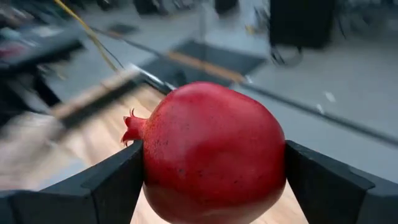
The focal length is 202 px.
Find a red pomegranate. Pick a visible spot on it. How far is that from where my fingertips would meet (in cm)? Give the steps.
Where the fingertips would meet: pixel (218, 148), depth ≈ 10.9 cm
Red pomegranate: pixel (211, 152), depth ≈ 8.3 cm
Ahead = object depth − fingertip depth = 8.3 − 10.9 = -2.6 cm
Right of the fingertips ≈ -0.5 cm
Down from the fingertips ≈ -0.2 cm
Total distance = √(ahead² + right² + down²) = √((-2.6)² + (-0.5)² + (-0.2)²) = 2.7 cm
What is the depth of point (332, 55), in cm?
199.4
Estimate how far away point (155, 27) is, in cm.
399.7
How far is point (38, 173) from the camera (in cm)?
45.7
